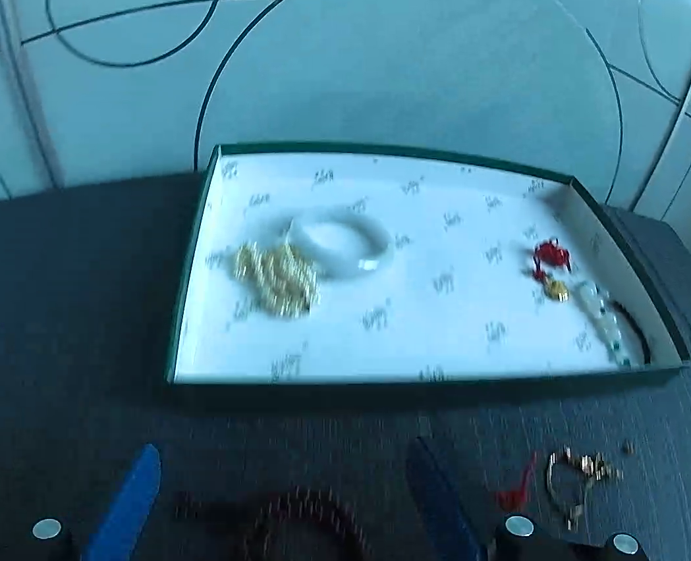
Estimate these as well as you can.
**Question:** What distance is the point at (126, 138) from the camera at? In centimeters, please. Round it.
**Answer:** Roughly 33 centimeters.

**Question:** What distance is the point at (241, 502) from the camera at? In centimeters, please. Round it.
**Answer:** Roughly 15 centimeters.

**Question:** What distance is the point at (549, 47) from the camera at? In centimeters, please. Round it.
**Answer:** Roughly 31 centimeters.

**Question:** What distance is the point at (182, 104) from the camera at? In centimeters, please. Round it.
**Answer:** Roughly 32 centimeters.

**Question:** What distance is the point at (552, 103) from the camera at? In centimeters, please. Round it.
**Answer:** Roughly 36 centimeters.

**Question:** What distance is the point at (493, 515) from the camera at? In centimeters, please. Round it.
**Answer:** Roughly 7 centimeters.

